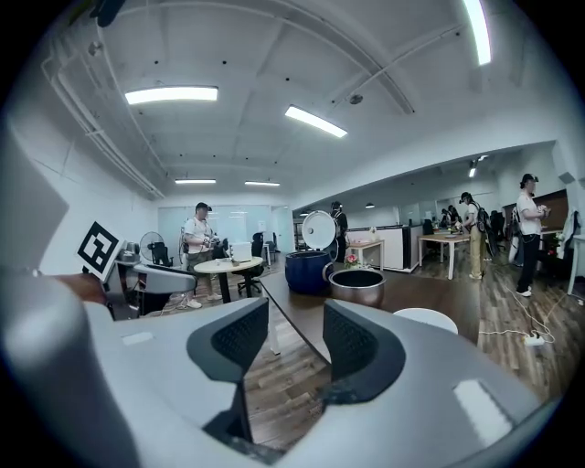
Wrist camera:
What's the depth of the cooker at x=309, y=272 in this frame?
[a] 70cm [b] 109cm
a
What's the depth to the surface at x=255, y=238?
[a] 256cm [b] 59cm [c] 123cm
a
From where this photo was taken, how far away is the surface at x=294, y=113?
[a] 861cm [b] 162cm [c] 282cm [d] 493cm
b
Estimate how far from the lens the surface at x=384, y=175 is.
[a] 162cm [b] 98cm [c] 267cm
c
So how much further back is the surface at x=281, y=207 than the surface at x=377, y=245, then?
[a] 1166cm [b] 176cm [c] 620cm [d] 330cm
d
Tell me how far into the scene the surface at x=280, y=111 sits, measured from the camera.
[a] 110cm [b] 529cm [c] 241cm
c
Compute the depth of the surface at x=292, y=249 in camera coordinates.
[a] 135cm [b] 614cm [c] 63cm [d] 288cm
b
